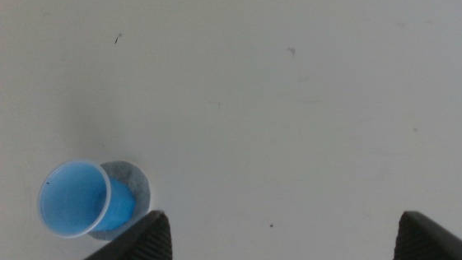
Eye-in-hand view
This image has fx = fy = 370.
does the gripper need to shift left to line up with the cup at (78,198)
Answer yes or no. yes
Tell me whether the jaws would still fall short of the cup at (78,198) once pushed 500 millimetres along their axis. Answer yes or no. no
